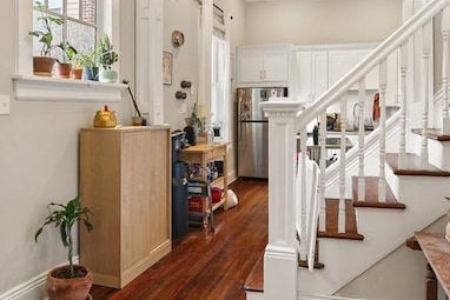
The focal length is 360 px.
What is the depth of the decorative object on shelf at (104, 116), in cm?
269.1
